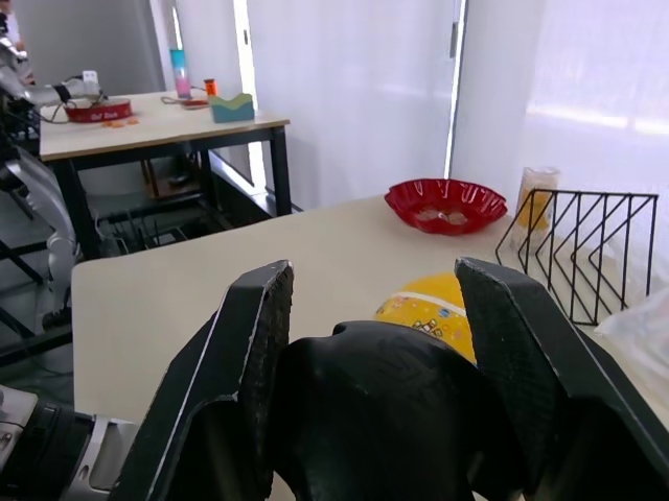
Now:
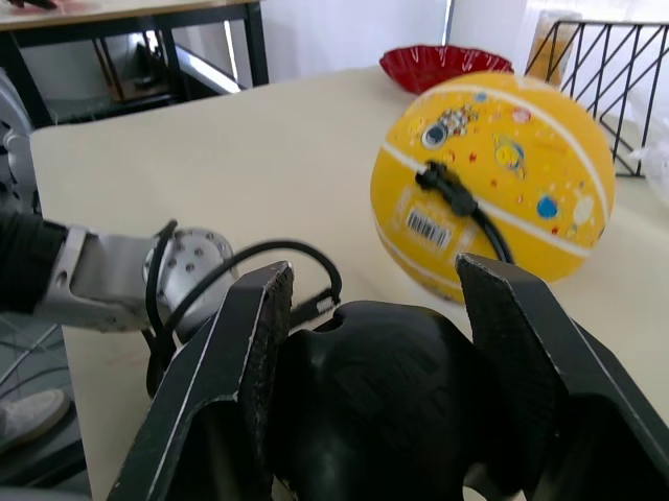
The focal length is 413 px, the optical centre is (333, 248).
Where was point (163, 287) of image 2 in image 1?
hidden
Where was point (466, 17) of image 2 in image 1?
[466, 152]
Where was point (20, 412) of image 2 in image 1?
out of view
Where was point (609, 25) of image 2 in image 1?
[580, 193]
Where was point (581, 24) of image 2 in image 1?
[554, 192]
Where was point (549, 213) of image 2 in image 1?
hidden
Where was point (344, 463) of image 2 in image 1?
on the gripper
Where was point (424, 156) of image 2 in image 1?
hidden
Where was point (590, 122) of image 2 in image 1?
hidden
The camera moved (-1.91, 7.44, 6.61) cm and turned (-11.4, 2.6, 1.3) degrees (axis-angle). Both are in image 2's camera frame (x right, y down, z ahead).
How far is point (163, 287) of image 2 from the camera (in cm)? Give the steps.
In image 1: hidden, so can't triangulate
Depth ≈ 25.0 cm
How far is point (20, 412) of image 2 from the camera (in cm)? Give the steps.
In image 1: out of view, so can't triangulate
Depth ≈ 97.4 cm
